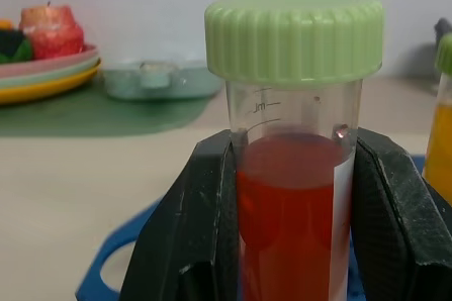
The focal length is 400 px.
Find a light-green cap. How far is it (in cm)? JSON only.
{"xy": [289, 39], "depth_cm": 6.6}
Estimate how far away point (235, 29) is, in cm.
7.0
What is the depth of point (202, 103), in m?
0.441
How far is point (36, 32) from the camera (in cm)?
47.9
